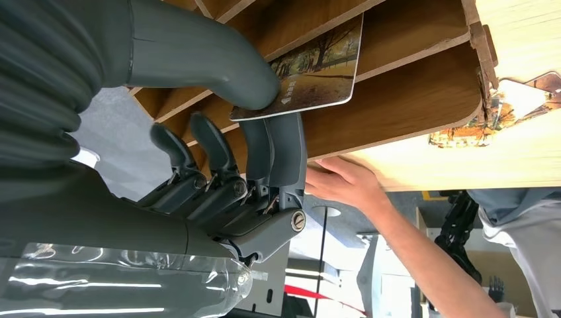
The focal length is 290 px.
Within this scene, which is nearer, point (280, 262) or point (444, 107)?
point (444, 107)

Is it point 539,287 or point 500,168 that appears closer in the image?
point 500,168

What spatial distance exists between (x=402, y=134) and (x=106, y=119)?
5.678ft

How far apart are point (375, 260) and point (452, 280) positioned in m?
1.973

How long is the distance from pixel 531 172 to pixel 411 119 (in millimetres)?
351

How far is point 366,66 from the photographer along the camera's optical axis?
12.2cm

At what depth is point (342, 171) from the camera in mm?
391

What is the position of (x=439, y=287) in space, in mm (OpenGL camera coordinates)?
(243, -190, -429)

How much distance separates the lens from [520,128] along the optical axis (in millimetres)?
296

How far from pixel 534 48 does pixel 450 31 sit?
0.183m

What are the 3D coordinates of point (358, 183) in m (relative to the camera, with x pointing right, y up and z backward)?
(0.111, -0.030, -0.400)

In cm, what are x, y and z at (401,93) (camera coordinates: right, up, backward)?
(5.9, 3.4, -13.7)

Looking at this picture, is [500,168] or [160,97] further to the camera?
[500,168]

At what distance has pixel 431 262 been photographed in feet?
1.399

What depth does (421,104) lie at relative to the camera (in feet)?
0.413

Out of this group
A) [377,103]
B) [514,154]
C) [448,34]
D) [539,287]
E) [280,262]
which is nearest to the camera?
[448,34]

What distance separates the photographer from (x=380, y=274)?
2258 millimetres

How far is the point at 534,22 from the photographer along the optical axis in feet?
0.664

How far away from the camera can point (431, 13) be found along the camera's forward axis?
0.376 feet

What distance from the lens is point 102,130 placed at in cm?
161.4

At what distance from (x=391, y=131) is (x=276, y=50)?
0.217 feet

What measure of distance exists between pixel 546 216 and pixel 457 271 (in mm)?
351

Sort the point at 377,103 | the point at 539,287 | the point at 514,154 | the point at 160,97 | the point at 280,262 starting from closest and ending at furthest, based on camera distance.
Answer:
the point at 377,103
the point at 160,97
the point at 514,154
the point at 539,287
the point at 280,262
